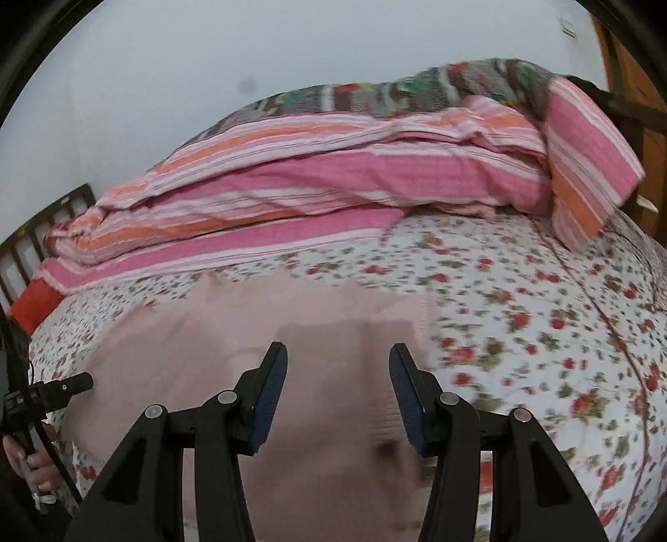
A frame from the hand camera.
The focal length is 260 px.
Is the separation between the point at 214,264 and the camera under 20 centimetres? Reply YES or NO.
NO.
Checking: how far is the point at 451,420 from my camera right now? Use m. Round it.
Approximately 0.07 metres.
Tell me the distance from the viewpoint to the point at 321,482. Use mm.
Approximately 120 millimetres.
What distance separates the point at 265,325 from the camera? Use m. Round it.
Approximately 0.24 metres.
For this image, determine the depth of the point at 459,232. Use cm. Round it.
Approximately 37 centimetres.
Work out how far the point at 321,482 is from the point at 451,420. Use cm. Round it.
Approximately 10 centimetres.
